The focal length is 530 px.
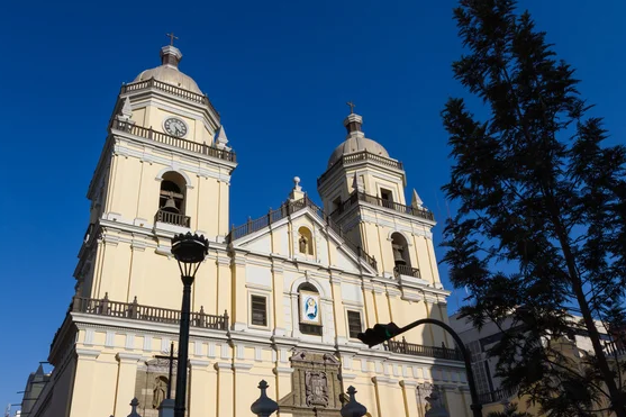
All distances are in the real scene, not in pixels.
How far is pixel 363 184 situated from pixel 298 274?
785 cm

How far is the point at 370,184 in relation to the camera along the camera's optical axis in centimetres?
2906

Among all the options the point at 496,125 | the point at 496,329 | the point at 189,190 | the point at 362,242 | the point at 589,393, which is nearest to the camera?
the point at 589,393

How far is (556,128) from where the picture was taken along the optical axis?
36.3 feet

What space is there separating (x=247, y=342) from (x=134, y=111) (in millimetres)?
11535

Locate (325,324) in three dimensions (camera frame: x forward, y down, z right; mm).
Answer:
(22261, 4891, 522)

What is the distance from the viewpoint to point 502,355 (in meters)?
9.99

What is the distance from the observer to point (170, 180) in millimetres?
22831

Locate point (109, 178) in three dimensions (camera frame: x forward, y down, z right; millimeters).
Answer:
(20657, -1191, -7991)

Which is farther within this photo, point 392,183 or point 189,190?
point 392,183

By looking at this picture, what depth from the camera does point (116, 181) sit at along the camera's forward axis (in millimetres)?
20502

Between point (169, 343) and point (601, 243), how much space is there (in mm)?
13867

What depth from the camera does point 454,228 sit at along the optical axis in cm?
1134

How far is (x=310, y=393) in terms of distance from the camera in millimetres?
19991

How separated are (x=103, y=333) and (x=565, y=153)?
14.6m

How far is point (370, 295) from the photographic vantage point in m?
24.6

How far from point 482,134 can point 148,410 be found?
43.2ft

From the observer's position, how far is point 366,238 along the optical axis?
86.8ft

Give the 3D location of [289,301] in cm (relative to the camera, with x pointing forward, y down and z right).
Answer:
(2197, 389, -98)

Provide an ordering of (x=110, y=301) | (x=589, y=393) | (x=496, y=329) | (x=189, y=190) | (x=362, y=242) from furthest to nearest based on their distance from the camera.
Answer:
(x=496, y=329) > (x=362, y=242) > (x=189, y=190) > (x=110, y=301) > (x=589, y=393)

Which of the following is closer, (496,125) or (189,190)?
(496,125)

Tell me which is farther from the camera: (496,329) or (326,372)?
(496,329)

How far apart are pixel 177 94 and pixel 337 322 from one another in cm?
1251
